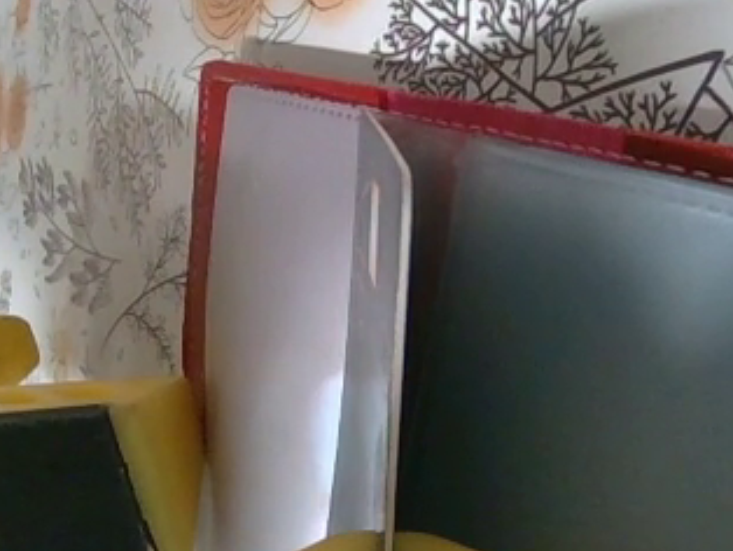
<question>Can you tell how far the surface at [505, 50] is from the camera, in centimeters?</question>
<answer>11.4 centimeters</answer>
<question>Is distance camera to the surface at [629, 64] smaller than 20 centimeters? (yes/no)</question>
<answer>yes</answer>
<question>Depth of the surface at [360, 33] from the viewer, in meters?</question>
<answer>0.142 meters</answer>
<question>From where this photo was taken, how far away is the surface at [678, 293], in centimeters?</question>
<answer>8.4 centimeters</answer>
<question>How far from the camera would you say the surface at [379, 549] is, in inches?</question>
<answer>3.4 inches</answer>
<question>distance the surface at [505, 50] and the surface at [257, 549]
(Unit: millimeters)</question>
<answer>91 millimeters</answer>
